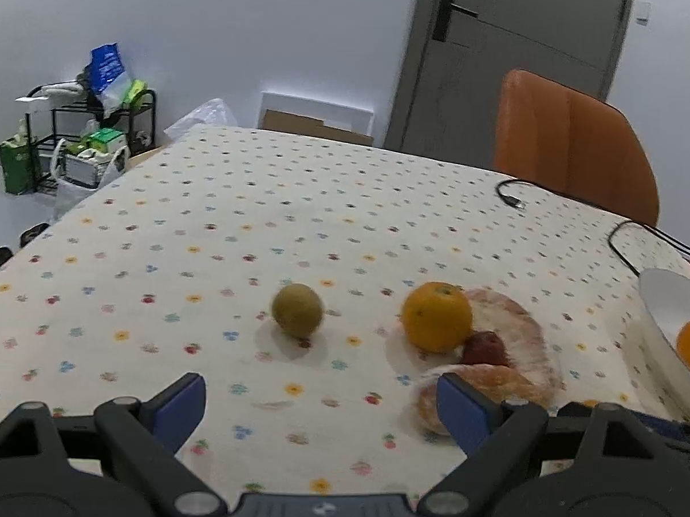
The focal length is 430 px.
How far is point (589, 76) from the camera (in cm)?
137.2
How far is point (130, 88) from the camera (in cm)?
151.7
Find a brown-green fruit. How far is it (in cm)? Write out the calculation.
Pixel: (297, 310)
Opposite edges: (279, 291), (316, 328)
Apparent size = √((316 - 279)² + (328 - 291)²) = 52 px
Real size ≈ 2.6 cm
Depth = focal length × real size / apparent size = 430 × 2.6 / 52 = 21.5 cm
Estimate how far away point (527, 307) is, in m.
0.277
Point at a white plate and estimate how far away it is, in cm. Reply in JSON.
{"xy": [672, 300], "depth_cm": 28.5}
